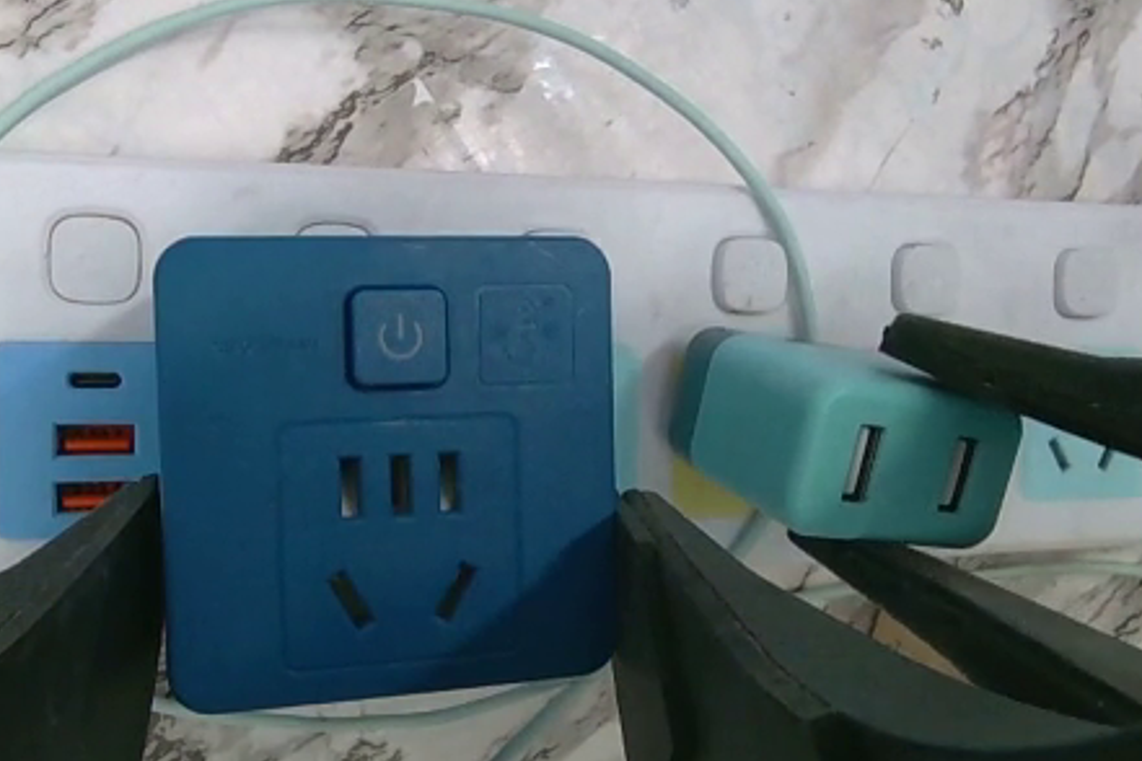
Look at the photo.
(1) Horizontally, relative to the dark blue cube adapter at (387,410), is the teal two-port plug left or right in the picture?
Solution: right
(2) Would the teal two-port plug be narrow enough to fit between fingers spread 6 centimetres apart?
Solution: yes
(3) Does the dark blue cube adapter measure over 11 centimetres across?
Solution: no
